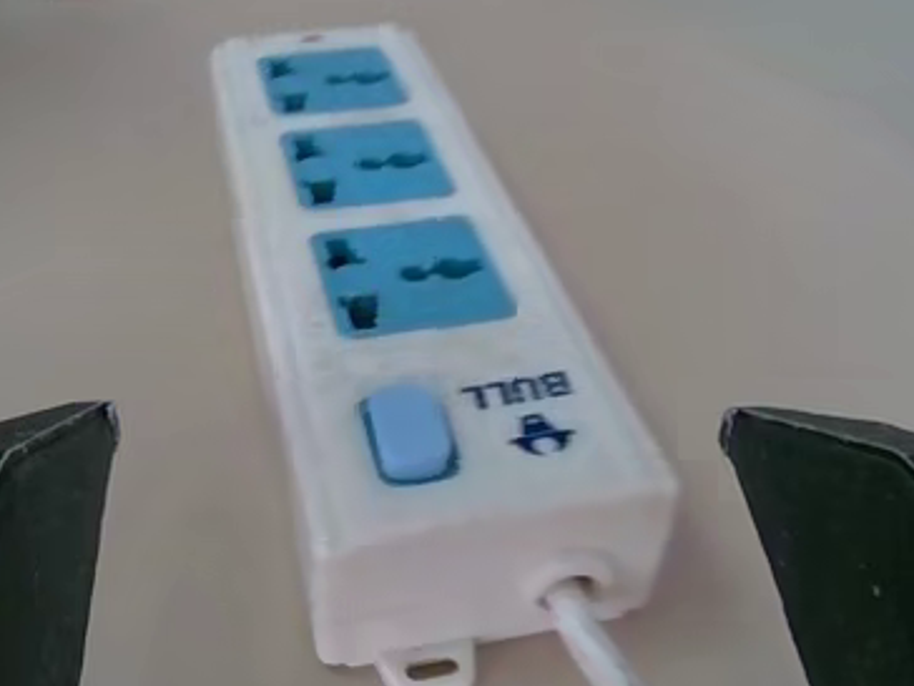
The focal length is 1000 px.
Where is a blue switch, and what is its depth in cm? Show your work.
Location: (403, 415)
Opposite edges: (369, 445), (447, 423)
Apparent size = √((447 - 369)² + (445 - 423)²) = 81 px
Physical size ≈ 1.2 cm
Distance from the camera = focal length · physical size / apparent size = 1000 · 1.2 / 81 = 14.8 cm
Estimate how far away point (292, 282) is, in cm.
18.3
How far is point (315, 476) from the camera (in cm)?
14.7
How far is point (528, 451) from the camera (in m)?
0.149
